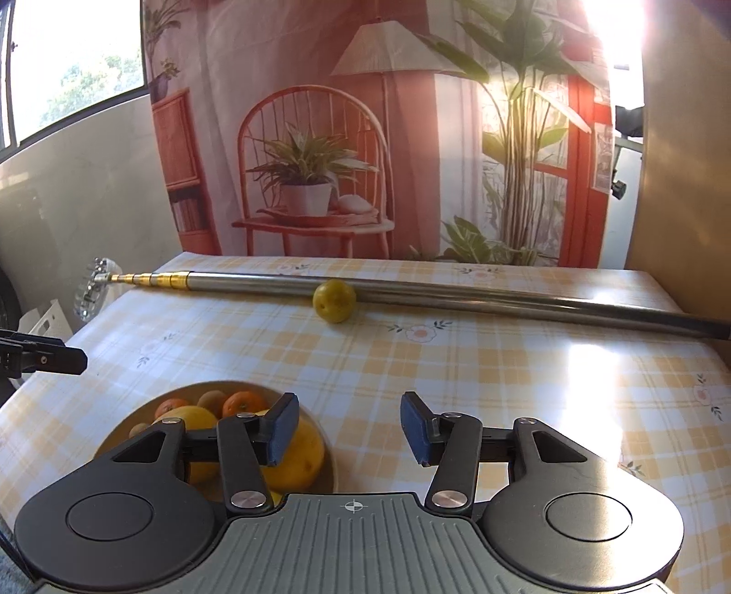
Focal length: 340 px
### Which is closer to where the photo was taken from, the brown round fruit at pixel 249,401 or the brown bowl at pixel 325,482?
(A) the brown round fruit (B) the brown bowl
(B) the brown bowl

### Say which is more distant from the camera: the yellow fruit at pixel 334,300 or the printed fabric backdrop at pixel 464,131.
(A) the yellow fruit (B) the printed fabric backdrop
(B) the printed fabric backdrop

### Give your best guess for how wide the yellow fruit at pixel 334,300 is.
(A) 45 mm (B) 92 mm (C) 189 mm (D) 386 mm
(A) 45 mm

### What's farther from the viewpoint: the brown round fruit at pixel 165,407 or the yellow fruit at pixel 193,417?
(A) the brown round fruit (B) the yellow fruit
(A) the brown round fruit

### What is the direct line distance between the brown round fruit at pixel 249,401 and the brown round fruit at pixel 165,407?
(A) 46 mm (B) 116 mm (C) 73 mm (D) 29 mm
(C) 73 mm

